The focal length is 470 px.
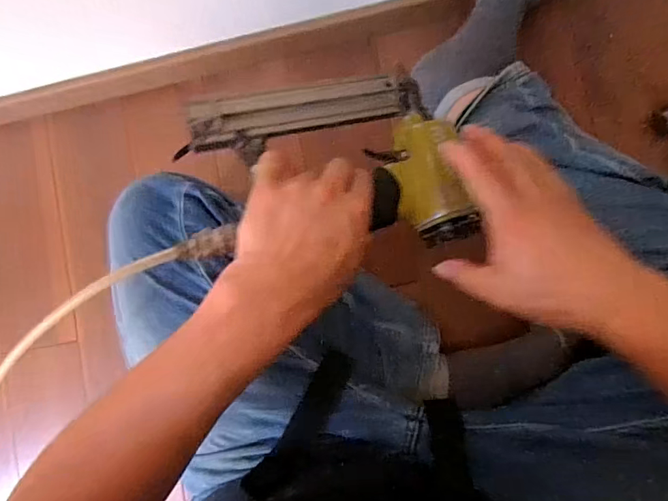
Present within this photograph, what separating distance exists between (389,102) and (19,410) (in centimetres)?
61.7

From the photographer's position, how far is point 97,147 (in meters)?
0.698

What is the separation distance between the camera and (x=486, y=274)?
352 mm

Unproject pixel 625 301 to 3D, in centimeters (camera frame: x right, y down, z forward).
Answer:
(19.0, 3.3, 30.2)

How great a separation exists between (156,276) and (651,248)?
0.475 meters

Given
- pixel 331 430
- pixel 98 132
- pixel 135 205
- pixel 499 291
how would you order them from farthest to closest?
pixel 98 132 > pixel 135 205 > pixel 331 430 > pixel 499 291

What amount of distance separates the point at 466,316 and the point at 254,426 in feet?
0.876

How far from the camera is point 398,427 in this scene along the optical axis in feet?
1.435

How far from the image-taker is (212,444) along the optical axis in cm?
46.0

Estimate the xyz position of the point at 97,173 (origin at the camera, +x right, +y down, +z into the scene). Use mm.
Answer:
(-351, -113, 695)

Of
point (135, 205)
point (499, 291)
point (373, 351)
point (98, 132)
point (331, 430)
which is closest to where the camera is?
point (499, 291)

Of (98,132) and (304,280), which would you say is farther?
(98,132)

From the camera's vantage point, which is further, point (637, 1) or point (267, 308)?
point (637, 1)

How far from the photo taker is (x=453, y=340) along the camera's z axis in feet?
1.791

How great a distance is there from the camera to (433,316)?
55.6cm

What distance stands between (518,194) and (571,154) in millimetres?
194

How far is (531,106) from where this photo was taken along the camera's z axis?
1.697ft

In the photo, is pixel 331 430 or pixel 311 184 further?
pixel 331 430

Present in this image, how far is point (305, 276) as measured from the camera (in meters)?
0.315

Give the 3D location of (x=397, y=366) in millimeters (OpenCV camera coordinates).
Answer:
(74, 135, 539)

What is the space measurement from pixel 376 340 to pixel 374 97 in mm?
274

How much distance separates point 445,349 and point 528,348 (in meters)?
0.090

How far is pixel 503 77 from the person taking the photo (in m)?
0.510
